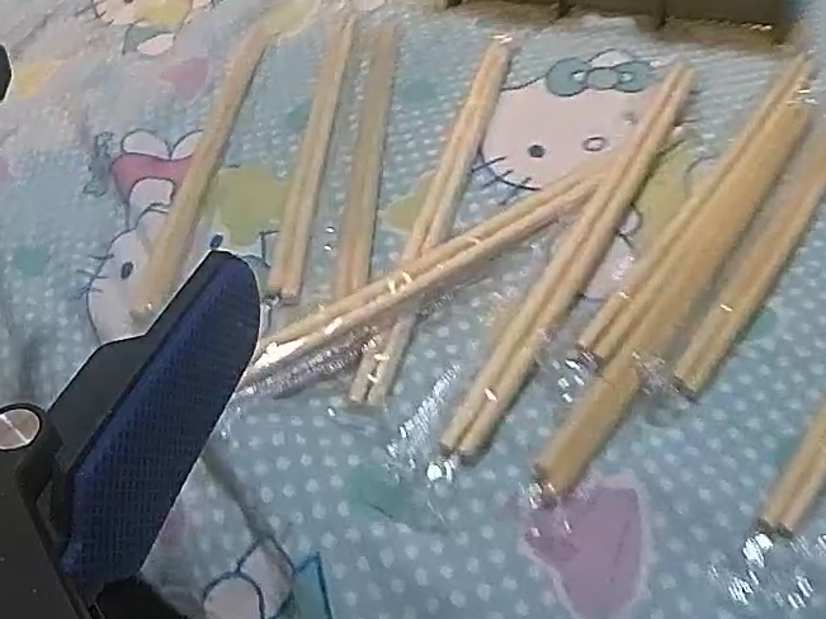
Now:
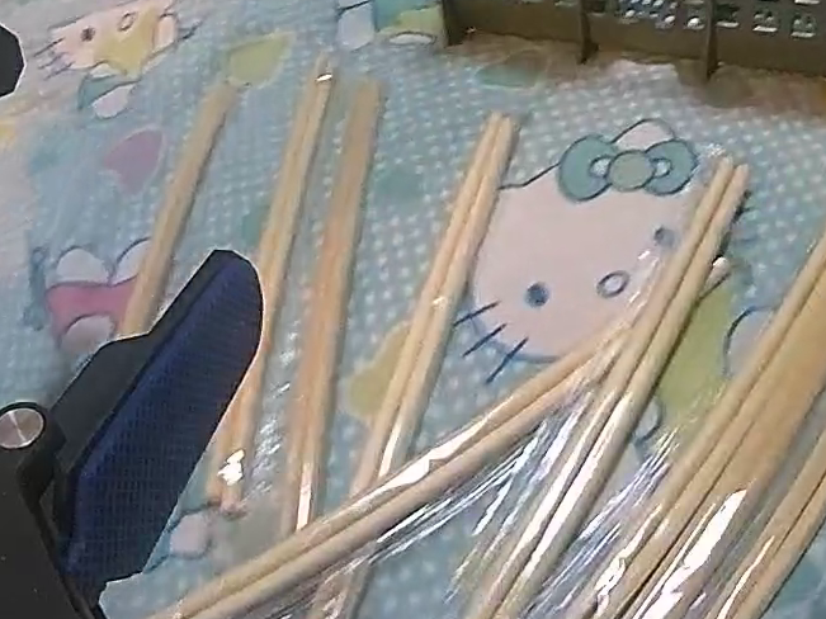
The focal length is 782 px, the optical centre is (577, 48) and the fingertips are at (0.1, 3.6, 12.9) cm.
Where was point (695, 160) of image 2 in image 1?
[652, 71]
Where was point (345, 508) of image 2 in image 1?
[393, 276]
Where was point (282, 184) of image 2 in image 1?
[320, 90]
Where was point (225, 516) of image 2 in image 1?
[283, 304]
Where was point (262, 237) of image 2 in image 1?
[306, 125]
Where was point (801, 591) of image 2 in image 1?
[765, 329]
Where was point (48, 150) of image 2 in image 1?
[99, 74]
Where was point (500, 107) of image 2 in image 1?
[496, 41]
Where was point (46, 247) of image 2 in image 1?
[109, 133]
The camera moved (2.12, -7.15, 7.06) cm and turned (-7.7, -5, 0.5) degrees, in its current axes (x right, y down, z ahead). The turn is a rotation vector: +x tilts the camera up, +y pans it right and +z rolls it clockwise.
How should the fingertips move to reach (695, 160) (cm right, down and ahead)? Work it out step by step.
Same point in image 1: (652, 71)
Lens distortion: small
With the camera's turn undone = (652, 71) rotated by (7.7, 5, -0.5) degrees = (722, -36)
Disparity in y = -36 − 160 = -196 px
Pixels from centre = -36 − 48 = -84 px
Depth = (focal length × move down − pixels from centre × move ahead) ÷ disparity = (782 × (-7.15) − (-84) × 7.06) ÷ (-196) = (-5591.3 − (-593.04)) ÷ (-196) = -4998.26 ÷ (-196) = 25.5 cm
Right of the camera = (x − centre x) × depth ÷ focal length = (695 − 577) × 25.5 ÷ 782 = 3.8 cm
Down from the camera = (y − centre y) × depth ÷ focal length = (160 − 48) × 25.5 ÷ 782 = 3.7 cm
From the fingertips = (right, down, depth) − fingertips = (3.8, 3.7, 25.5) − (0.1, 3.6, 12.9) = (3.7, 0.1, 12.6) cm
Would the fingertips close on that exact spot? no
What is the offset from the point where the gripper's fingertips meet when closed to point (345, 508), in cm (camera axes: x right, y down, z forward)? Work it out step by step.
Same point in image 1: (393, 276)
Lens distortion: too large to triangulate
Depth ≈ 16.1 cm
Right of the camera ≈ -5.7 cm
Down from the camera ≈ 11.3 cm
From the fingertips = (right, down, depth) − fingertips = (-5.7, 11.3, 16.1) − (0.1, 3.6, 12.9) = (-5.8, 7.7, 3.2) cm
Would the fingertips close on that exact spot? no
